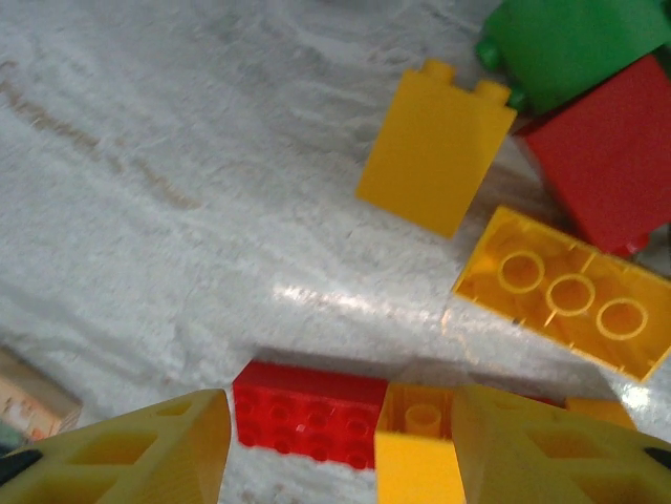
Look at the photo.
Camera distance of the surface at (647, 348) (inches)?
Approximately 4.8 in.
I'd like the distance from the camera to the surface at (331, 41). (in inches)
Approximately 5.6 in.
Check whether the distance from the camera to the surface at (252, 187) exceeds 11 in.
Nope.
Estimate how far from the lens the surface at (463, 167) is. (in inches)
Approximately 4.4 in.
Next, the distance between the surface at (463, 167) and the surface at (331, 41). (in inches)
Approximately 2.7 in.
